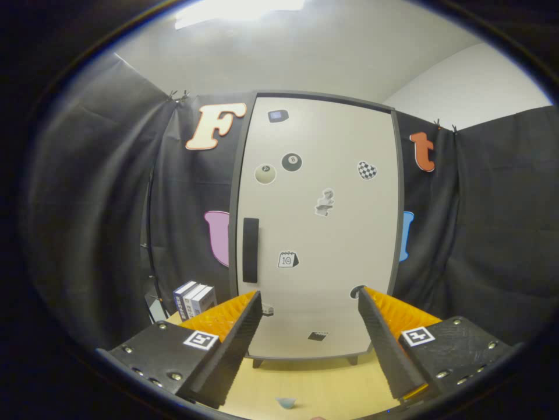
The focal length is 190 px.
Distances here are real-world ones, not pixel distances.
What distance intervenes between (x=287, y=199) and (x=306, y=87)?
6.693 ft

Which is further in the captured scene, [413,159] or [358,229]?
[413,159]

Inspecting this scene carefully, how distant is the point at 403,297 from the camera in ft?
2.44

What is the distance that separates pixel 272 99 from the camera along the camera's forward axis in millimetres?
384

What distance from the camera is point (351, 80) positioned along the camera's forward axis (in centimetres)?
146.5

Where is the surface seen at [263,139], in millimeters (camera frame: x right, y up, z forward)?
(-39, 171, 381)

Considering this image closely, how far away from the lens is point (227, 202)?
82.9 centimetres

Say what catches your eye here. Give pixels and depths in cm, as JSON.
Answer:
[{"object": "closed cabinet door", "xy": [316, 227], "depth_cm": 37.2}, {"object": "dark handle", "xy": [250, 249], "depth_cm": 36.5}]

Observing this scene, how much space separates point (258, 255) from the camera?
1.237ft

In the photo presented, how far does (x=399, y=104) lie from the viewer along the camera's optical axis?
4.437 ft

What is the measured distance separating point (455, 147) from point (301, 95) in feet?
3.33

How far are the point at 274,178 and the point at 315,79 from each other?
1943mm

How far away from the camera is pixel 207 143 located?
843 mm

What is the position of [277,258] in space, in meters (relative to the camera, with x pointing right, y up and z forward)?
(-0.006, -0.111, 0.376)

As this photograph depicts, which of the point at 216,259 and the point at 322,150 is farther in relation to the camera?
the point at 216,259

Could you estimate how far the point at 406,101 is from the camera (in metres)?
1.24

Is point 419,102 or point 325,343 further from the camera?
point 419,102

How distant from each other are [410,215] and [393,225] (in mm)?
514
